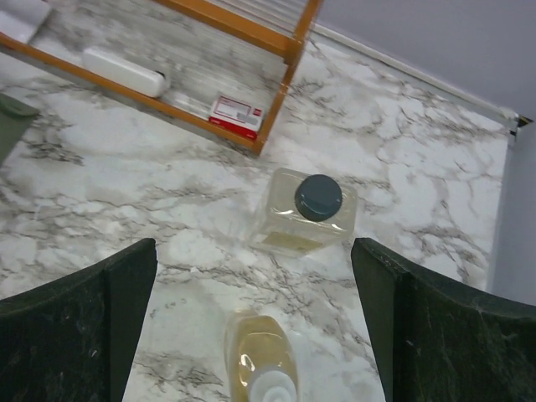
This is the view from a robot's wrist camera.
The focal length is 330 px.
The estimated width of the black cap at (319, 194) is 3.6 cm.
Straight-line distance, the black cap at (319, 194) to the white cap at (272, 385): 13.4 cm.
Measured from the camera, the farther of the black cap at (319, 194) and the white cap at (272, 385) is the black cap.
